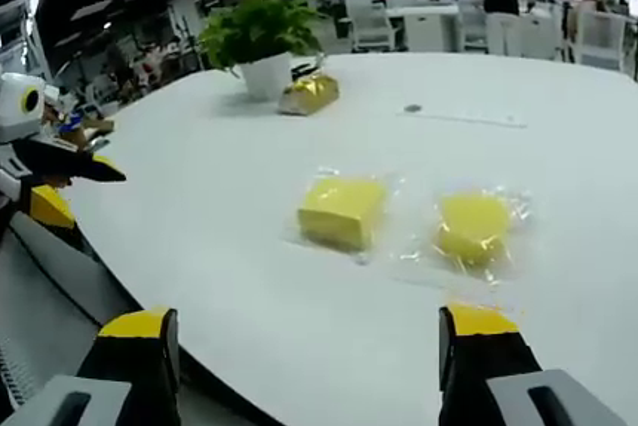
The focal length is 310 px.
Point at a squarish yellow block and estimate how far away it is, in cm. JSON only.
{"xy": [340, 213], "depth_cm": 34.6}
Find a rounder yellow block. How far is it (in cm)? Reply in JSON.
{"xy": [475, 220], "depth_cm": 28.3}
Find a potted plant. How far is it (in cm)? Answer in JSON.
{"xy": [257, 34], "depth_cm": 70.2}
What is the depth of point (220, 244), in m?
0.399
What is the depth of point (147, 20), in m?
4.667
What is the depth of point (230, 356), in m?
0.251
